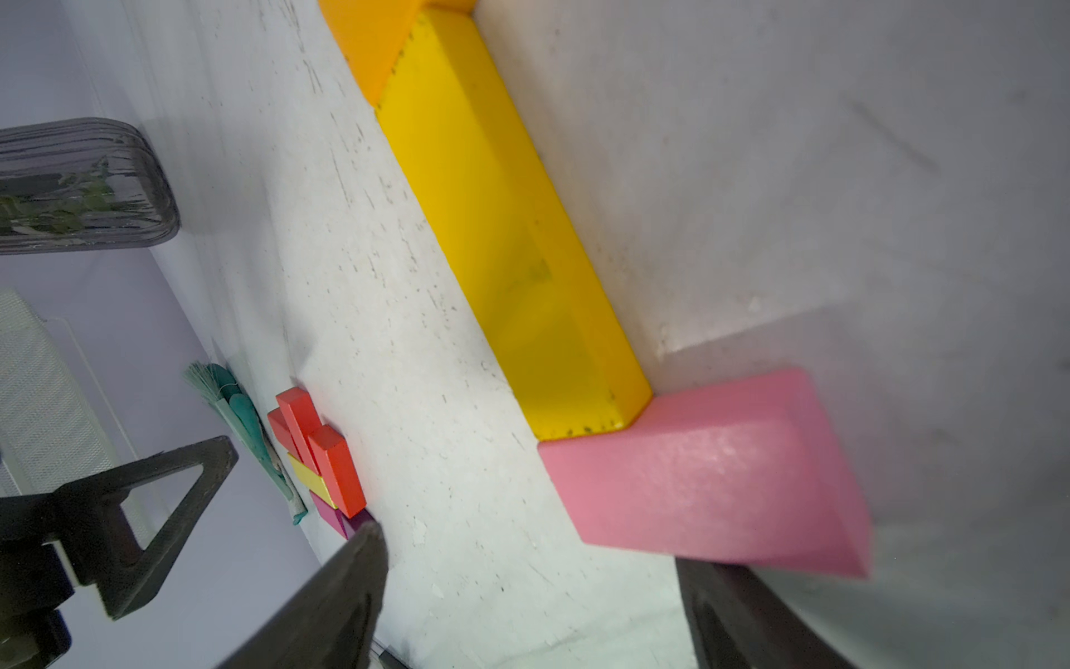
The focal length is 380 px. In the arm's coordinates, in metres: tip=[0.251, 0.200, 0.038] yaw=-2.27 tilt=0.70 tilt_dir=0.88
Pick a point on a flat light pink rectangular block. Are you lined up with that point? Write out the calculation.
Flat light pink rectangular block: pixel (711, 469)
Spot straight below the gripper: (558, 509)
Error right in the picture ≈ 0.032 m
Error up in the picture ≈ 0.036 m
Picture right, in the arm's axes = (cos(yaw), sin(yaw)) = (cos(-2.27), sin(-2.27)) = (-0.644, -0.765)
Picture up, in the arm's axes = (-sin(yaw), cos(yaw)) = (0.765, -0.644)
Move = error right × picture right + error up × picture up = 0.032 × (-0.644, -0.765) + 0.036 × (0.765, -0.644) = (0.007, -0.048) m
Target = tip + move = (0.251, 0.200) + (0.007, -0.048) = (0.258, 0.152) m
Length of the move = √(0.007² + (-0.048)²) = 0.049 m
Lined up (within 0.02 m)? 0.049 ≥ 0.02, so no
